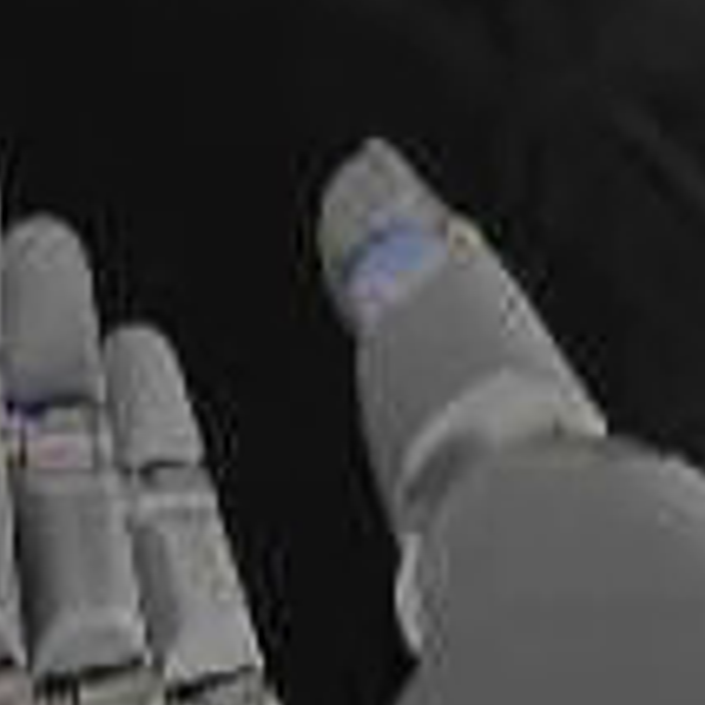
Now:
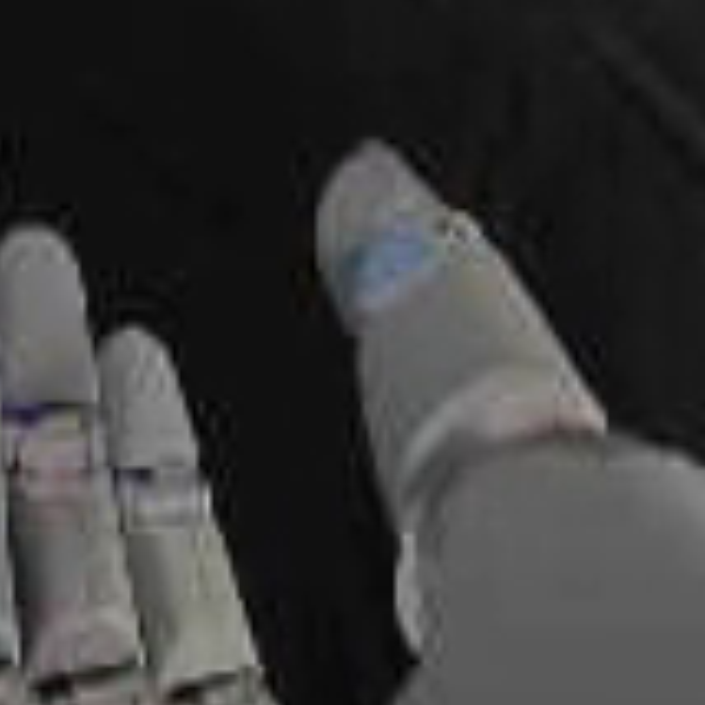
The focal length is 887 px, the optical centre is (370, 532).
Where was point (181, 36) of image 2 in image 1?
[211, 102]
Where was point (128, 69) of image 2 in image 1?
[159, 133]
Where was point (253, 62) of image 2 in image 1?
[280, 129]
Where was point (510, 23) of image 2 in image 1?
[530, 93]
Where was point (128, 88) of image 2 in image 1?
[159, 152]
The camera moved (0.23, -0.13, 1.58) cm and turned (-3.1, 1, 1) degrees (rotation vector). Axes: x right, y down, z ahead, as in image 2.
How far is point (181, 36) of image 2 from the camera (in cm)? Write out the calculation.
In image 1: (211, 102)
Lens distortion: too large to triangulate
Depth ≈ 64.7 cm
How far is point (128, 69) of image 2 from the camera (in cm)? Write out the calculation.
In image 1: (159, 133)
Lens distortion: too large to triangulate
Depth ≈ 61.7 cm
